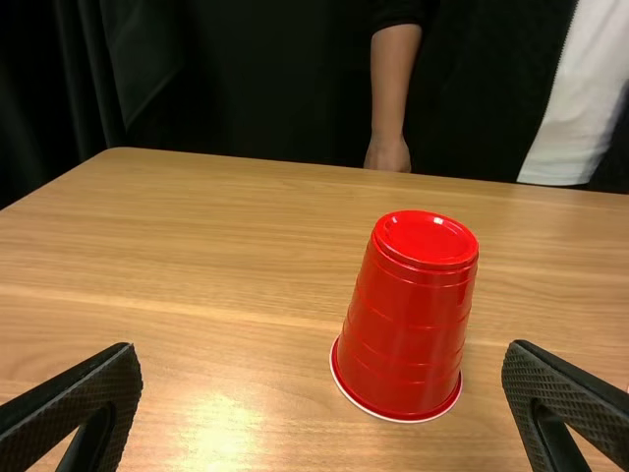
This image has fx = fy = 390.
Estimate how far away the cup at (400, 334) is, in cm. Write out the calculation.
Physical size ≈ 13.5 cm
Edge pixels: (390, 419), (415, 211)
Size in pixels = √((415 − 390)² + (419 − 211)²) = 209 px
Distance = focal length × physical size ÷ size in pixels = 390 × 13.5 ÷ 209 = 25.2 cm
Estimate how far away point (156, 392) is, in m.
0.254
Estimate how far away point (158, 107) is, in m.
0.675
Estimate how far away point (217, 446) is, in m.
0.226
